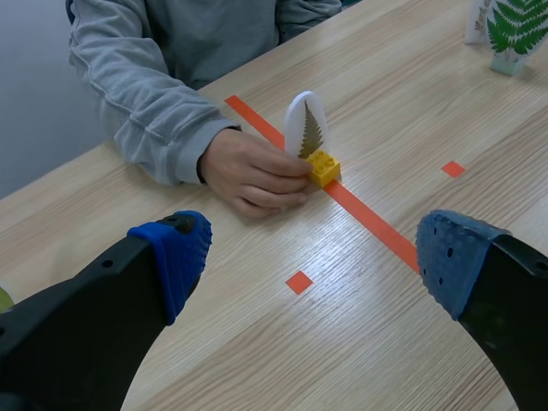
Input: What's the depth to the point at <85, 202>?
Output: 496 mm
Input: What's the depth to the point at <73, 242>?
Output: 456 mm
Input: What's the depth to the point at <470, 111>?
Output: 446 mm
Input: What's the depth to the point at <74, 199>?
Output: 504 mm
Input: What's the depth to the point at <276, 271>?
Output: 373 mm
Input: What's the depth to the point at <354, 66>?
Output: 551 mm
